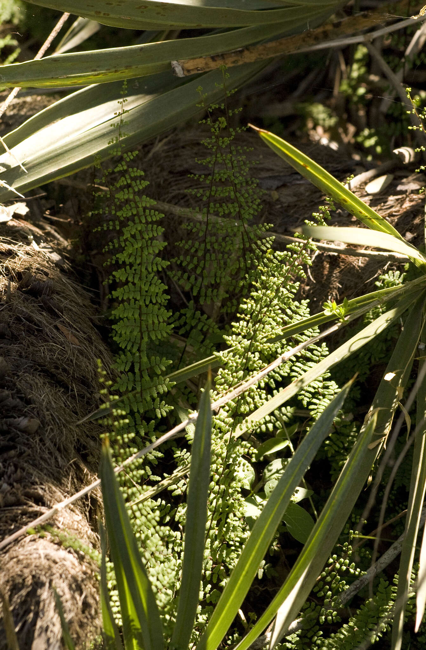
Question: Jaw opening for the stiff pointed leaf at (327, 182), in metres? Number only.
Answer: 0.021

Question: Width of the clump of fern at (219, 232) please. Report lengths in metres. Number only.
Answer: 0.109

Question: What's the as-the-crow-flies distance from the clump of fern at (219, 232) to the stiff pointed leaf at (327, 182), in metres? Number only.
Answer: 0.191

